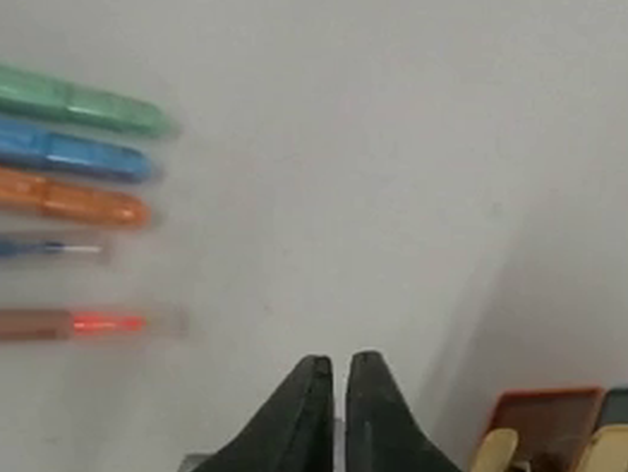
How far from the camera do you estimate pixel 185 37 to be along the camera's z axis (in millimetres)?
380

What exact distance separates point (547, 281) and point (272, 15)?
16.7 centimetres

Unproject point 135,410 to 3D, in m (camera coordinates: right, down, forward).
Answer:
(-0.064, 0.064, 0.348)

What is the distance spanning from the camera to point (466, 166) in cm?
41.5

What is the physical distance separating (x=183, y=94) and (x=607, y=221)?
0.667 ft

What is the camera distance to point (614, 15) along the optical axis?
0.460 meters

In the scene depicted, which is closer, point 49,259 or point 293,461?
point 293,461

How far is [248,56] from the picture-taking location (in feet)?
1.272

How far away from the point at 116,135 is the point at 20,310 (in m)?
0.073

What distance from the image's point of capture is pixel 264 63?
390 mm

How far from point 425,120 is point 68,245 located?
16.0 cm

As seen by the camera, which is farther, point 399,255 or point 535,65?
point 535,65

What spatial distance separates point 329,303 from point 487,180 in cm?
9.4

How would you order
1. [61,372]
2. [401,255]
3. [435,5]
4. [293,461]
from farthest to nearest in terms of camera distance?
[435,5] → [401,255] → [61,372] → [293,461]

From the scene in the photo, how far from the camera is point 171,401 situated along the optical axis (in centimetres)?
35.3

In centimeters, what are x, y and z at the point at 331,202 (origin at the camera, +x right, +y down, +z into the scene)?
(0.8, -1.4, 39.0)

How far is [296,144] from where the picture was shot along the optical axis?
389mm

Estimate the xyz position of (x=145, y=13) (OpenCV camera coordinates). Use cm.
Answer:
(-6.5, -8.7, 37.6)

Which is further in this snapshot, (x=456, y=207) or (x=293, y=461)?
(x=456, y=207)

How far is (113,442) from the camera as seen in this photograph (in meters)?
0.343

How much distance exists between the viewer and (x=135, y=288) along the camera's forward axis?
0.356 meters

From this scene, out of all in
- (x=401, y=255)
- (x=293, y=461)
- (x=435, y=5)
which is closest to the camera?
(x=293, y=461)

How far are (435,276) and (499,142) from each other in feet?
0.235
